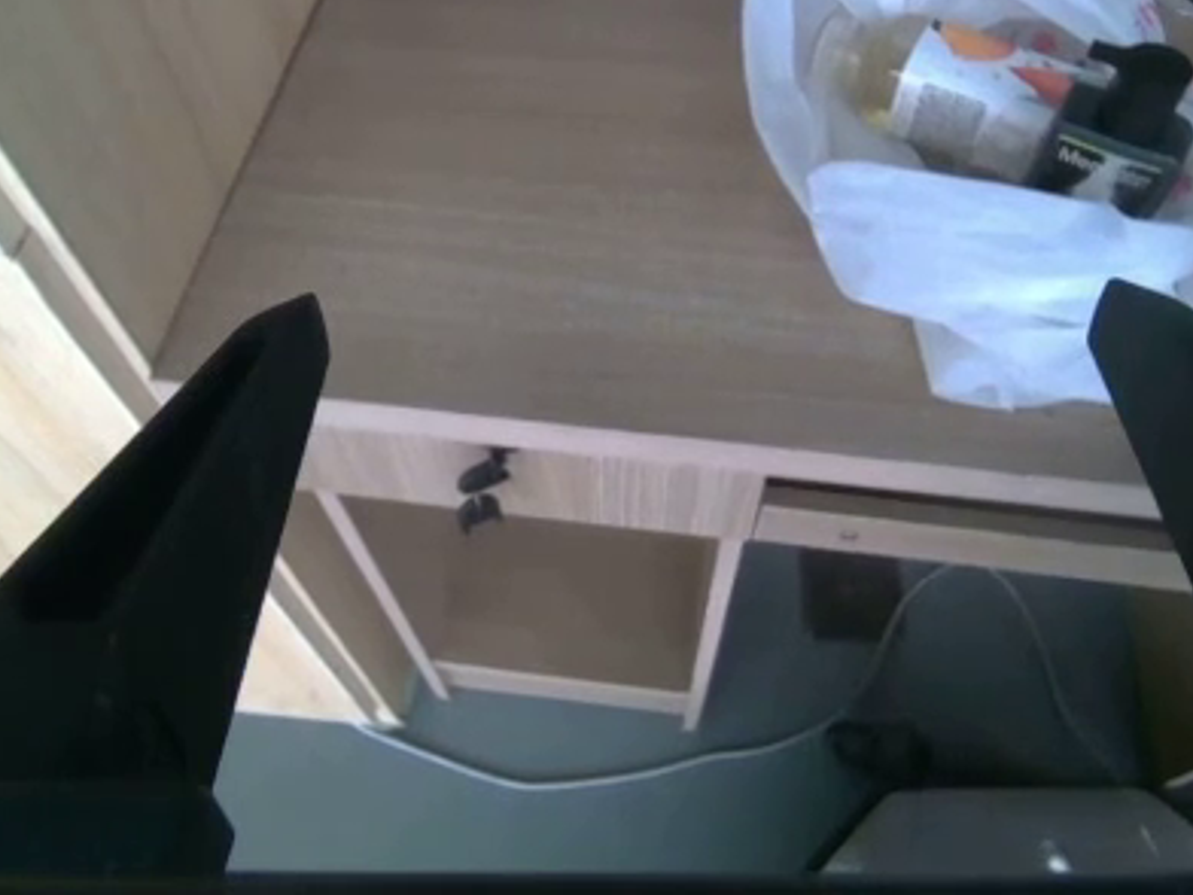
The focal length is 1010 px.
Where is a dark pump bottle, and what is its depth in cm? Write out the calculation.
Position in the image: (1115, 144)
Edges: (1067, 104), (1187, 149)
Apparent size = √((1187 - 1067)² + (149 - 104)²) = 128 px
Actual size ≈ 5.8 cm
Distance = focal length · actual size / apparent size = 1010 · 5.8 / 128 = 45.8 cm
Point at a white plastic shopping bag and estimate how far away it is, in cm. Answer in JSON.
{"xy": [987, 257], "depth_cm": 41.9}
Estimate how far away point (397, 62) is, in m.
0.65
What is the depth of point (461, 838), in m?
1.07
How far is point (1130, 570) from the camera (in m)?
0.60
